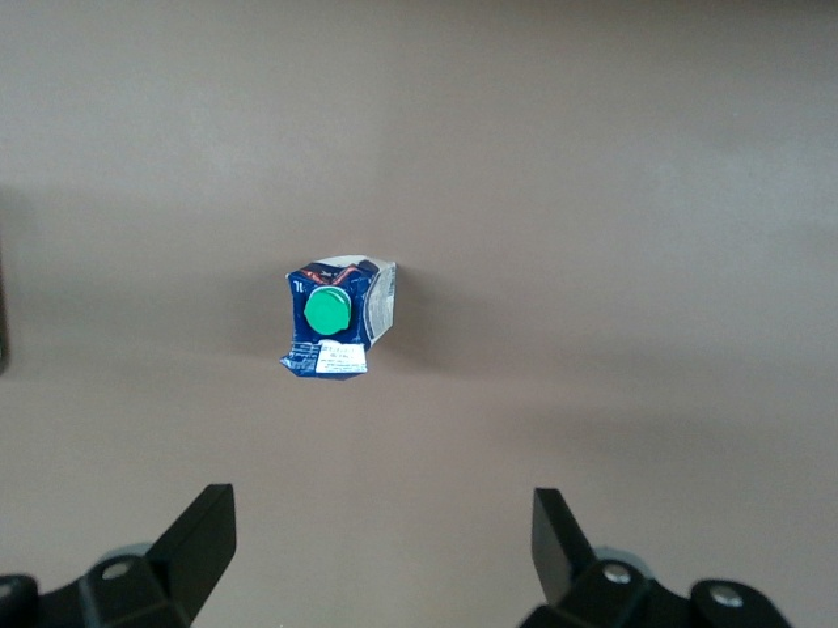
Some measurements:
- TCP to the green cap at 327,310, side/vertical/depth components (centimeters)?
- 5.3 cm to the left, 4.1 cm up, 19.7 cm forward.
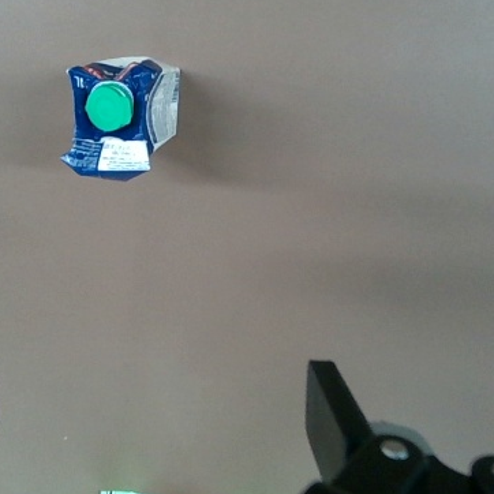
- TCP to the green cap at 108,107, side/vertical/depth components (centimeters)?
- 4.4 cm to the left, 8.7 cm up, 20.6 cm forward.
